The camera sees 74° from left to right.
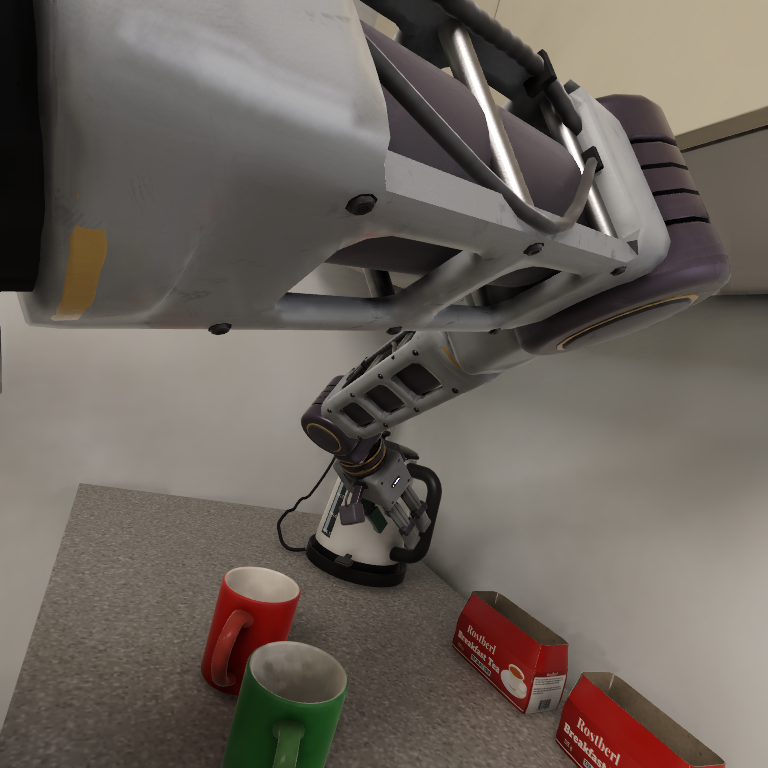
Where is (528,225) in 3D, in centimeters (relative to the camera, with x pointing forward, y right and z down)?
(13.2, 3.7, -4.1)

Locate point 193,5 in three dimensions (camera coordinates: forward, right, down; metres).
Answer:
(0.061, -0.023, -0.045)

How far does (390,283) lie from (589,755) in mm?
564

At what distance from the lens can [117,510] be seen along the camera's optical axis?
2.793 ft

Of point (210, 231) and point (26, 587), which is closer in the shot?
point (210, 231)

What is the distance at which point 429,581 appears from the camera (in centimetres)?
92.1

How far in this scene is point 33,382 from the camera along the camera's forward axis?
92.0cm

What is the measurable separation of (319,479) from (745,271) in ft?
2.968

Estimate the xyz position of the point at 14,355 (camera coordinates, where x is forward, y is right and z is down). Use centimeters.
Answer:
(90.2, -65.2, -5.0)

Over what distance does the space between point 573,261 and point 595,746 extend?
54.9 centimetres

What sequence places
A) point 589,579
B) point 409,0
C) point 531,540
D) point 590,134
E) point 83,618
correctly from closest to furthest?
point 409,0 < point 590,134 < point 83,618 < point 589,579 < point 531,540

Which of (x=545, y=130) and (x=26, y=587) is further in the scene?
(x=26, y=587)

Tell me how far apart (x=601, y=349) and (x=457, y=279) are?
691 mm

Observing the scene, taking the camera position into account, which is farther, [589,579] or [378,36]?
[589,579]

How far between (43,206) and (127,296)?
0.020m

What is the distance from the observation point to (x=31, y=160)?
66mm

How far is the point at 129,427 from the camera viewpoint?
39.29 inches

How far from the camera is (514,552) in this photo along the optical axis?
824mm

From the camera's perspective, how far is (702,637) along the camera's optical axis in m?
0.559

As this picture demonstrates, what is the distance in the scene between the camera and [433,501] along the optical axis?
81.6 cm

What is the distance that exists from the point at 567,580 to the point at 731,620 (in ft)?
0.709

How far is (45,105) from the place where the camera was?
0.060 meters

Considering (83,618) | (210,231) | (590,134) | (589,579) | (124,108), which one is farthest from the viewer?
(589,579)
